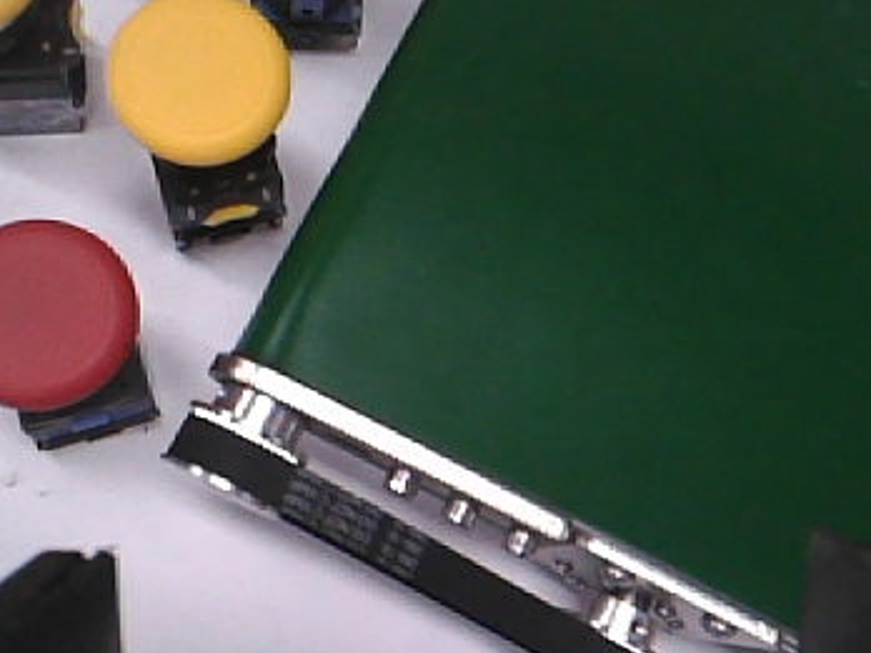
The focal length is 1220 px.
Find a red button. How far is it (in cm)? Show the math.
Position in the image: (36, 311)
Edges: (6, 225), (66, 403)
Size in pixels = sqrt((66 - 6)**2 + (403 - 225)**2) = 188 px
Physical size ~ 3.8 cm
Distance = focal length * physical size / size in pixels = 1220 * 3.8 / 188 = 24.7 cm
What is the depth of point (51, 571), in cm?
10.5
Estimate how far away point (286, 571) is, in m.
0.313
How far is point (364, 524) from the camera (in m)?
0.253
